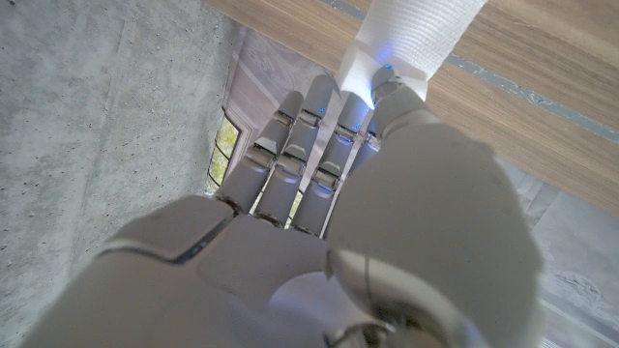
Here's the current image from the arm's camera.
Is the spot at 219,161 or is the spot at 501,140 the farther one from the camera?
spot at 219,161
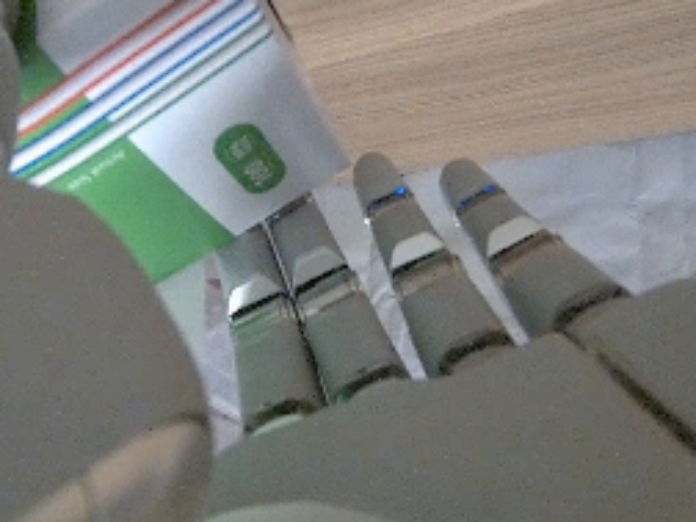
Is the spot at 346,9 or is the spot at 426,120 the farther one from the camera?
spot at 426,120
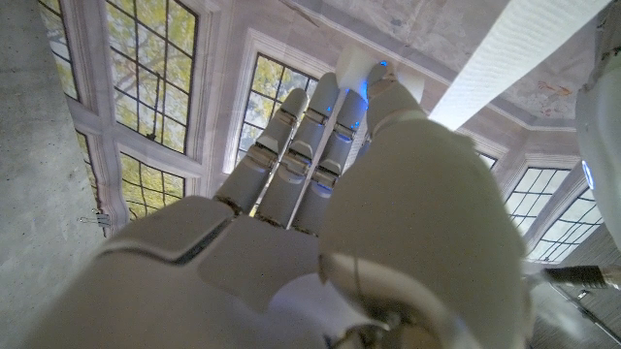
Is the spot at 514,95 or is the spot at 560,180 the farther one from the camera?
spot at 560,180
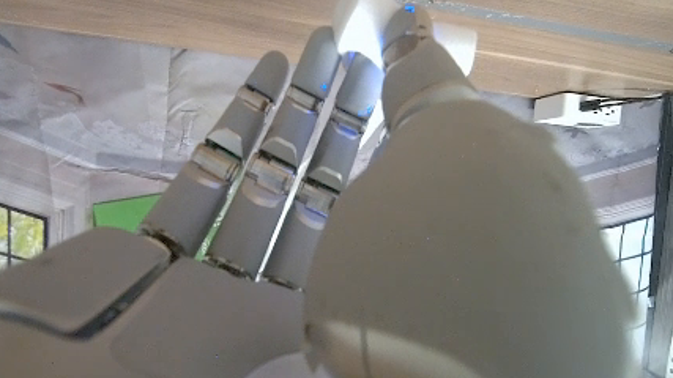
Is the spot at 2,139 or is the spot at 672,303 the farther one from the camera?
spot at 672,303
